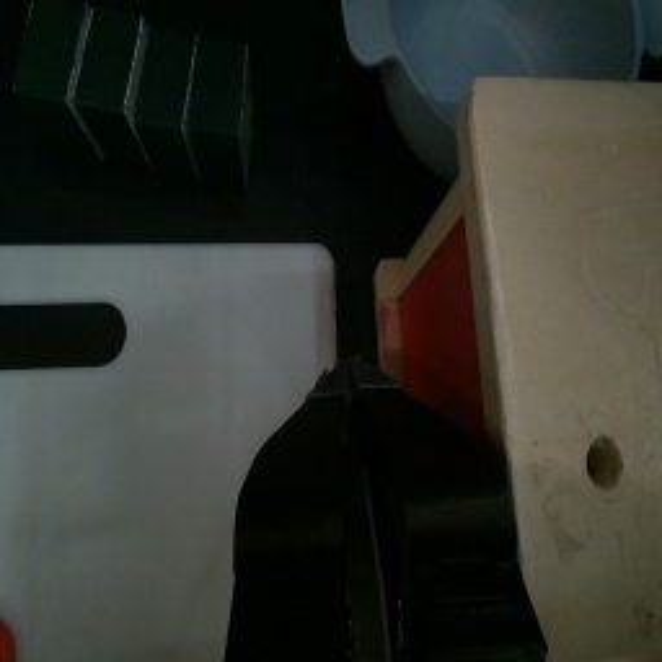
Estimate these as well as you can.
> In three-dimensional space, how far apart are pixel (x=177, y=89) and pixel (x=283, y=257) (mm)? Number only.
73
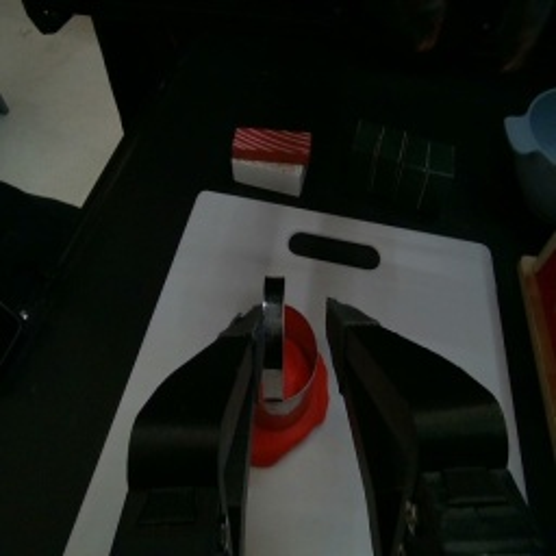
> In three-dimensional space, how far apart are pixel (x=68, y=274) and pixel (x=27, y=220) (mm)? Number only.
61
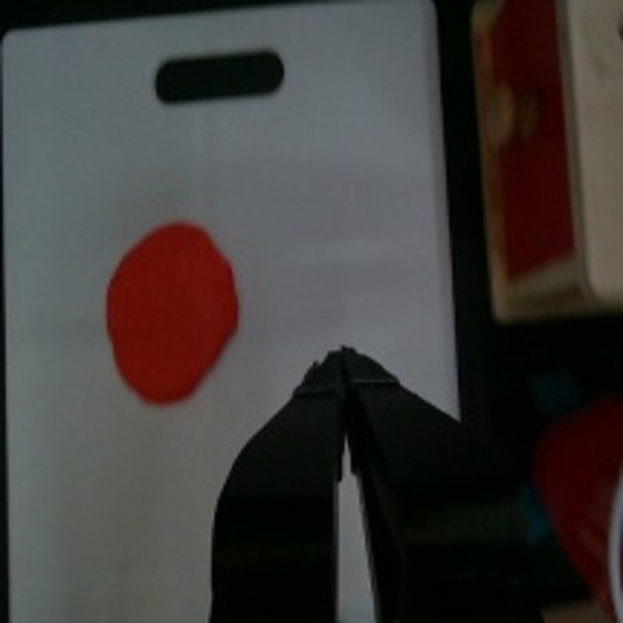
> In three-dimensional space, how far apart are pixel (x=42, y=505) and pixel (x=407, y=488) (mm)? Number only.
273
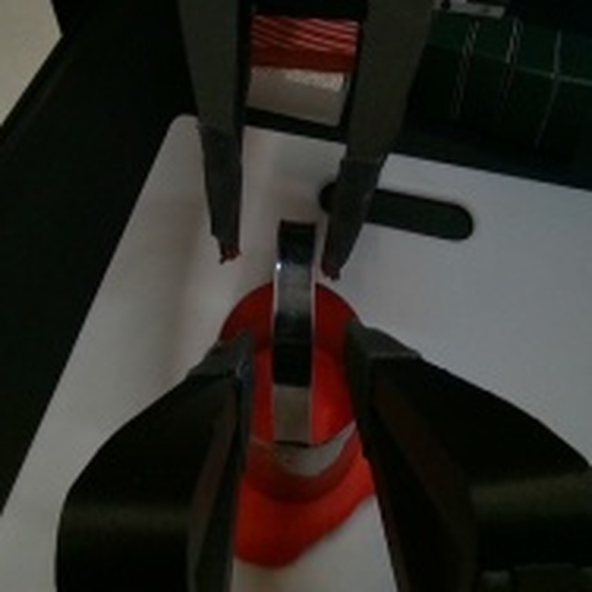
> In three-dimensional space, how far apart are pixel (x=420, y=234) and pixel (x=341, y=590) (mm)? Number only.
146
